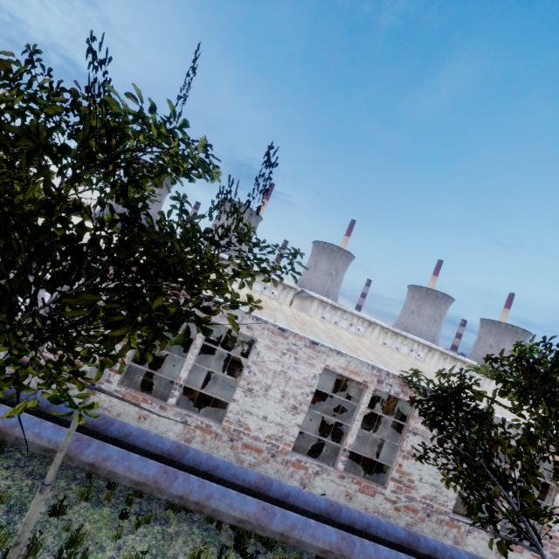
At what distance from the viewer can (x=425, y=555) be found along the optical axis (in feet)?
24.7

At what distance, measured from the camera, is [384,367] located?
1019 centimetres

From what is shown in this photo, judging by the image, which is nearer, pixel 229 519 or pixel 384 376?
pixel 229 519

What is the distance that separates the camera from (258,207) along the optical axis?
14.1 feet

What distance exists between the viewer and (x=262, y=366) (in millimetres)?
9664

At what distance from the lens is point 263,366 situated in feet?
31.7

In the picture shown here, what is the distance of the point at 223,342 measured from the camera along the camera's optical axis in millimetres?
19891

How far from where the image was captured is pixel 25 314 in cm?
355

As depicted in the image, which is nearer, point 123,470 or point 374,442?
point 123,470

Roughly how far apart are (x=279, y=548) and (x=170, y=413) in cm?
488

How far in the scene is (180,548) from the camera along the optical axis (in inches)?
240

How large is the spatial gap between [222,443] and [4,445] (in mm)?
5596

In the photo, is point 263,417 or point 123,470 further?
point 263,417

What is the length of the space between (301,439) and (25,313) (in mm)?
13042

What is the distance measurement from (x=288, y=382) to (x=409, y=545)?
5266mm

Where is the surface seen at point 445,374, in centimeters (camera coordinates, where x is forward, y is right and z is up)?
(705, 420, -239)

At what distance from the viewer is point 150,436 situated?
7223 mm

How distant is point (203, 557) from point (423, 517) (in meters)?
8.22

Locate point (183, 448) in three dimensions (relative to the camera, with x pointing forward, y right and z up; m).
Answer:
(7.29, -2.50, -4.41)

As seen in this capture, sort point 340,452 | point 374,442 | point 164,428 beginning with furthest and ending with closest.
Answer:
point 374,442 → point 340,452 → point 164,428

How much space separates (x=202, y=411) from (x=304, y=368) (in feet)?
18.0

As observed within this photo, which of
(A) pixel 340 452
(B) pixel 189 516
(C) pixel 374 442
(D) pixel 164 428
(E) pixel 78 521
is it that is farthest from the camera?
(C) pixel 374 442

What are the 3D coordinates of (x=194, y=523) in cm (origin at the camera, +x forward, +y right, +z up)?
(680, -207, -594)
